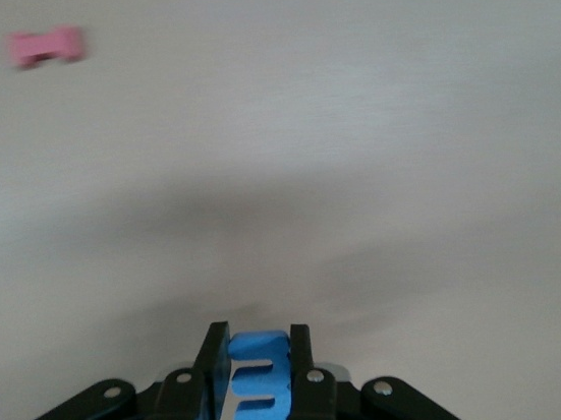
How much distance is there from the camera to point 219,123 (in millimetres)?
204

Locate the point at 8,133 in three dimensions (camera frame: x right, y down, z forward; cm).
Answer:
(-14.1, -4.0, 20.3)

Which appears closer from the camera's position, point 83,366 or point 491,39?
point 491,39

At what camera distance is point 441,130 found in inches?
8.06

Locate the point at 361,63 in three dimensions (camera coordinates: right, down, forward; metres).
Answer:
(0.042, -0.076, 0.200)

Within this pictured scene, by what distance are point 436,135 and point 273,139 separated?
0.281 feet

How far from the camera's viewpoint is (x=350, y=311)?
0.217 m

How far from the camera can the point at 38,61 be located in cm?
19.9

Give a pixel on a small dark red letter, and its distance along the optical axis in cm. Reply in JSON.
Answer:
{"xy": [47, 46], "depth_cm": 19.7}

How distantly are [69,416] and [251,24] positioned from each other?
0.180 meters

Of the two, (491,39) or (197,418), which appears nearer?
(197,418)

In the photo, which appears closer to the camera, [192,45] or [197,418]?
[197,418]

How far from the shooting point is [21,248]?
21.1cm

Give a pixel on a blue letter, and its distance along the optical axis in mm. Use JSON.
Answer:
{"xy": [261, 382], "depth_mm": 142}

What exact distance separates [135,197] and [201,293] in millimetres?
62

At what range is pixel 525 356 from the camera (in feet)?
0.723

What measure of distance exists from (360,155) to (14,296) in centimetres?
20.1

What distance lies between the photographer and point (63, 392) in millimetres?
221

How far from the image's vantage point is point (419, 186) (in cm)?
20.8
